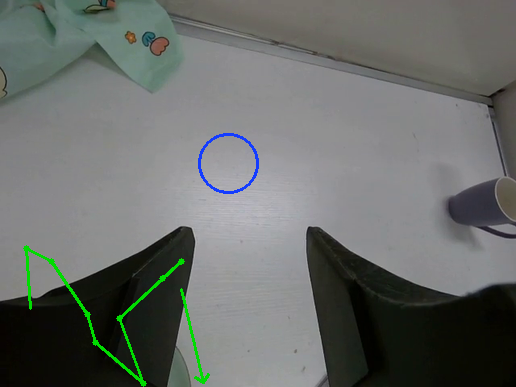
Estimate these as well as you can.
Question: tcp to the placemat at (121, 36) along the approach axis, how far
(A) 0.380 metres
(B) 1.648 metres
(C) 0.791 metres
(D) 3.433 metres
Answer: (A) 0.380 metres

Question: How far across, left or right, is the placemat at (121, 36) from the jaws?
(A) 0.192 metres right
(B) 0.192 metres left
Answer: (B) 0.192 metres left

